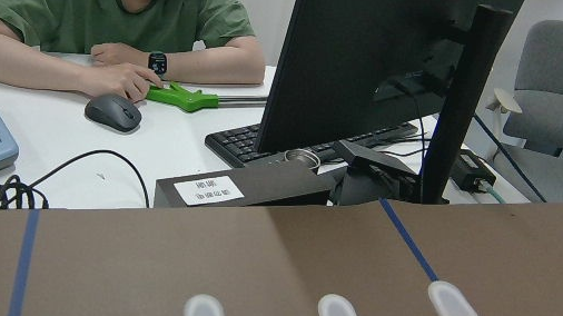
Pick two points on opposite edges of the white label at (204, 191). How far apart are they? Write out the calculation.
Actual size ≈ 7.5 cm
Edge pixels: (180, 195), (235, 187)
Apparent size = sqrt((235 - 180)^2 + (195 - 187)^2) = 56 px
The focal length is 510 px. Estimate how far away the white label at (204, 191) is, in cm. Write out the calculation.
Depth = focal length * actual size / apparent size = 510 * 7.5 / 56 = 68.3 cm
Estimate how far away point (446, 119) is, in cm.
69.6
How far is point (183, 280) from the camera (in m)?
0.47
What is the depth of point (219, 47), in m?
1.14
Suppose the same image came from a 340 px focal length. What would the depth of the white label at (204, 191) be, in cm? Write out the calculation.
Depth = focal length * actual size / apparent size = 340 * 7.5 / 56 = 45.5 cm
